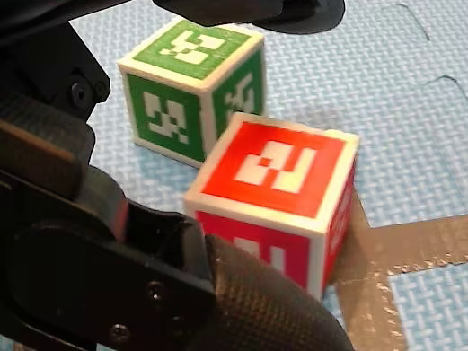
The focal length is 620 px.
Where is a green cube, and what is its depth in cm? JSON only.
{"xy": [193, 85], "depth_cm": 16.6}
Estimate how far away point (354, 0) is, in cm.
26.9
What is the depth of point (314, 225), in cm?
12.5
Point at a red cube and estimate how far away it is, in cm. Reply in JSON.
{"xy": [274, 190], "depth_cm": 13.3}
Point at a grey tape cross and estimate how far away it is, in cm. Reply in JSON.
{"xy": [422, 248], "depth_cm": 16.4}
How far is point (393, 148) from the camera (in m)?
0.196
